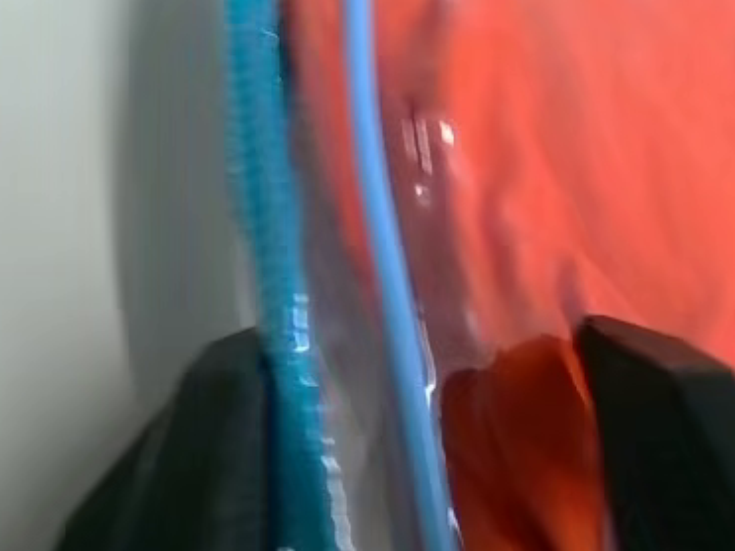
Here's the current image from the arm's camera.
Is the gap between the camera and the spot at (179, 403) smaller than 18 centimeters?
Yes.
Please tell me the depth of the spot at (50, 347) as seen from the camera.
Approximately 10.9 centimeters.
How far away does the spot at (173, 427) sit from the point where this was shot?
Approximately 7.2 centimeters.
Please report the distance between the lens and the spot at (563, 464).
Approximately 9.1 centimeters.
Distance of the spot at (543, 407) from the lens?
Approximately 9.4 centimeters.
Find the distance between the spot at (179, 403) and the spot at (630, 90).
Approximately 9.3 centimeters.
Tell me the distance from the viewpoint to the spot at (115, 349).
Approximately 11.1 centimeters.
